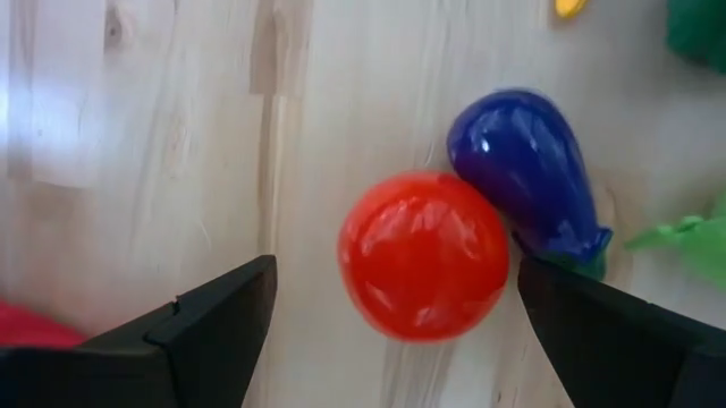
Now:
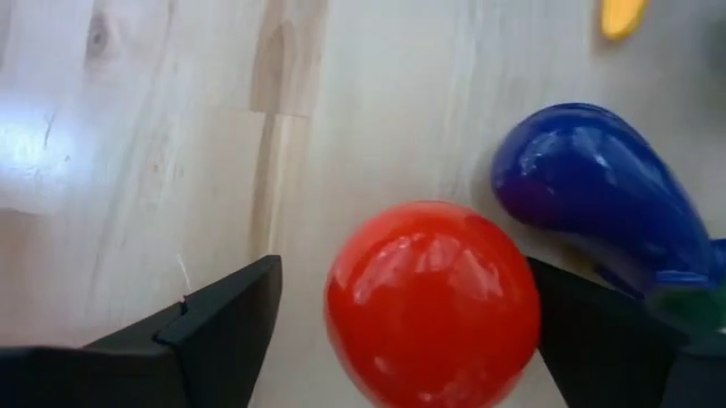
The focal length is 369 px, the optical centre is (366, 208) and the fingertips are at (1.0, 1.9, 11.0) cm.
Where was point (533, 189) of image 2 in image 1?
[480, 160]
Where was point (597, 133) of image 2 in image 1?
[528, 114]
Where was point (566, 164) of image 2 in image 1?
[505, 140]
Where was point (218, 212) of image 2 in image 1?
[229, 182]
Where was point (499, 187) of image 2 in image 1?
[454, 159]
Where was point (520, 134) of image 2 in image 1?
[471, 111]
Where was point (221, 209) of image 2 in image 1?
[232, 179]
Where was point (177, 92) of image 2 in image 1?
[187, 77]
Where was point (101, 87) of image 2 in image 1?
[120, 74]
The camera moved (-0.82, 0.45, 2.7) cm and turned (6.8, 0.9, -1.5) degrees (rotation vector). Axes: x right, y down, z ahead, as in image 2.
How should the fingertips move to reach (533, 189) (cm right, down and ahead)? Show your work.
Match in image 1: (480, 160)
Lens distortion: small
Without the rotation = (480, 160) rotated by (-6.8, -0.9, 1.5) degrees = (473, 207)
Parallax in x = 473 - 533 = -60 px
Pixels from centre = 473 - 366 = 107 px
Depth = (focal length * move right - pixels from centre * move ahead) / parallax = (369 * (-0.82) - 107 * 2.7) / (-60) = (-302.58 - 288.9) / (-60) = -591.48 / (-60) = 9.9 cm
Right of the camera = (x - centre x) * depth / focal length = (533 - 366) * 9.9 / 369 = 4.5 cm
Down from the camera = (y - centre y) * depth / focal length = (189 - 208) * 9.9 / 369 = -0.5 cm
Offset = (right, down, depth) - fingertips = (4.5, -0.5, 9.9) - (1.0, 1.9, 11.0) = (3.5, -2.4, -1.1) cm
Between the fingers? no
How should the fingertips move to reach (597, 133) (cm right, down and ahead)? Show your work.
Match in image 1: (528, 114)
Lens distortion: small
Without the rotation = (528, 114) rotated by (-6.8, -0.9, 1.5) degrees = (519, 164)
Parallax in x = 519 - 597 = -78 px
Pixels from centre = 519 - 366 = 153 px
Depth = (focal length * move right - pixels from centre * move ahead) / parallax = (369 * (-0.82) - 153 * 2.7) / (-78) = (-302.58 - 413.1) / (-78) = -715.68 / (-78) = 9.2 cm
Right of the camera = (x - centre x) * depth / focal length = (597 - 366) * 9.2 / 369 = 5.8 cm
Down from the camera = (y - centre y) * depth / focal length = (133 - 208) * 9.2 / 369 = -1.9 cm
Offset = (right, down, depth) - fingertips = (5.8, -1.9, 9.2) - (1.0, 1.9, 11.0) = (4.8, -3.8, -1.8) cm
Between the fingers? no
